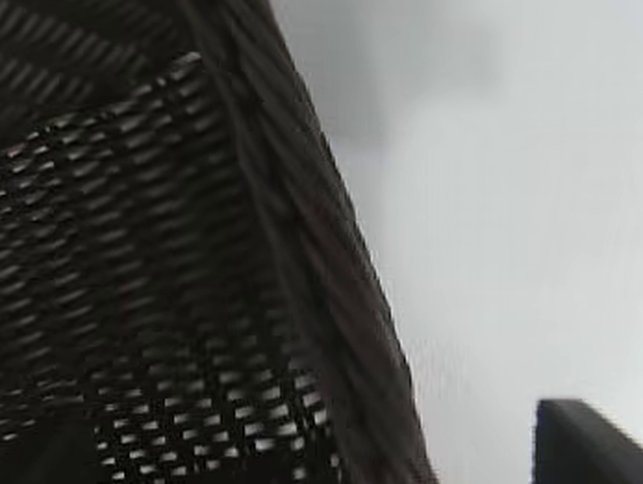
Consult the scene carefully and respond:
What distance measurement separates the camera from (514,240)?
306mm

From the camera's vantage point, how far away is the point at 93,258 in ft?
1.084

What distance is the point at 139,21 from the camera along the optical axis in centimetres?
28.5

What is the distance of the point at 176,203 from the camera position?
0.322 meters

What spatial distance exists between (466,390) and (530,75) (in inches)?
4.07

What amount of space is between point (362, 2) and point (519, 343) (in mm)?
123

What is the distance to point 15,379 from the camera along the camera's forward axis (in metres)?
0.341

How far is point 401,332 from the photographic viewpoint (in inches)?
12.46

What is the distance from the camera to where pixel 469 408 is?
311 millimetres

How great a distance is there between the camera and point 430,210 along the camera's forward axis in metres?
0.313

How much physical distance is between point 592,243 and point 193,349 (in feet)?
0.444

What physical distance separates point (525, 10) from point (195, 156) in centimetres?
11.7

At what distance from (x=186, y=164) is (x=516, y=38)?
0.379 feet

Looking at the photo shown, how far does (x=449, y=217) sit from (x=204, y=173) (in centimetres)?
8.3

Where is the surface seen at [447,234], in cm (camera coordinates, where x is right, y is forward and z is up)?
(4.1, 31.2, 0.2)

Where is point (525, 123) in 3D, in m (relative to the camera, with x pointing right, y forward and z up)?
(0.065, 0.304, 0.038)

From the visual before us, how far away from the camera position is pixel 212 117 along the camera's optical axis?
316mm

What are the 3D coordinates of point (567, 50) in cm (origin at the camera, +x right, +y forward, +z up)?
(7.7, 30.0, 6.0)
